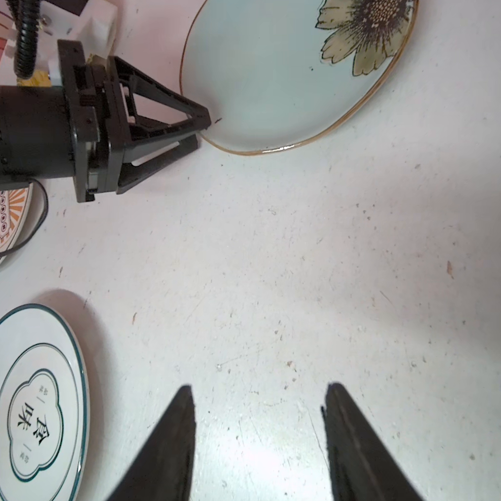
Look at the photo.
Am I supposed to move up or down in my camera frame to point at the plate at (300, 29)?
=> up
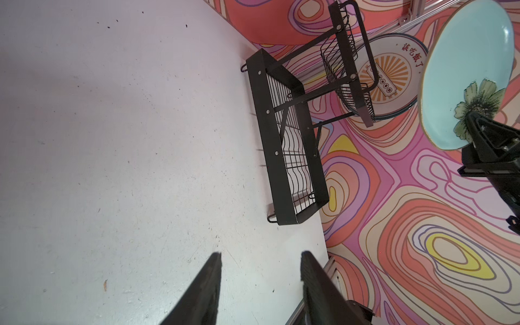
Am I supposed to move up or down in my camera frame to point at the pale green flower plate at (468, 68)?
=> up
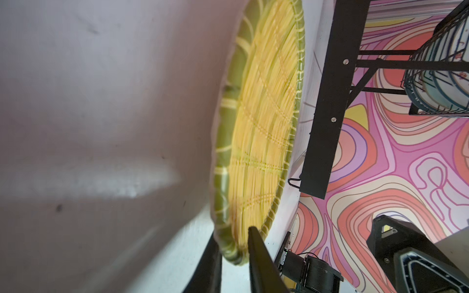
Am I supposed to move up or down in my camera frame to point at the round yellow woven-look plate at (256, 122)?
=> up
